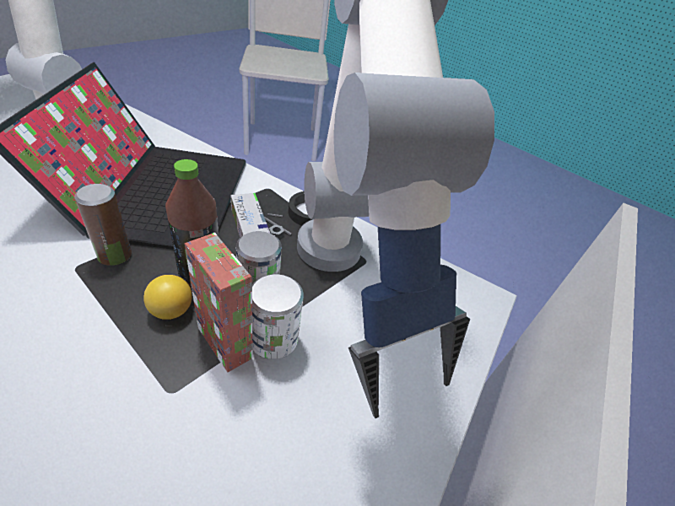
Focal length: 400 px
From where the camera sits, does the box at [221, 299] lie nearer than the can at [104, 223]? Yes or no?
Yes
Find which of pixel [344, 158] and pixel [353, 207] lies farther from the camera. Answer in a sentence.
Of pixel [344, 158] and pixel [353, 207], the one sitting further away is pixel [353, 207].
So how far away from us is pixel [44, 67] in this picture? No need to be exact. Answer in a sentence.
As far as I can tell, pixel [44, 67] is 82 centimetres from the camera.
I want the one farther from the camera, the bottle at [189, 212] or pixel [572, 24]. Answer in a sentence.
Depth comparison of the bottle at [189, 212] and pixel [572, 24]: the farther is pixel [572, 24].
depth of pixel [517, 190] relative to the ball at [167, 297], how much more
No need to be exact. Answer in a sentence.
The offset in depth of pixel [517, 190] relative to the ball at [167, 297] is 180 centimetres.
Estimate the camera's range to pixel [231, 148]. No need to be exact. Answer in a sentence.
The depth of pixel [231, 148] is 227 centimetres.
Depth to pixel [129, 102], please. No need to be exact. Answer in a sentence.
Pixel [129, 102] is at a depth of 249 centimetres.
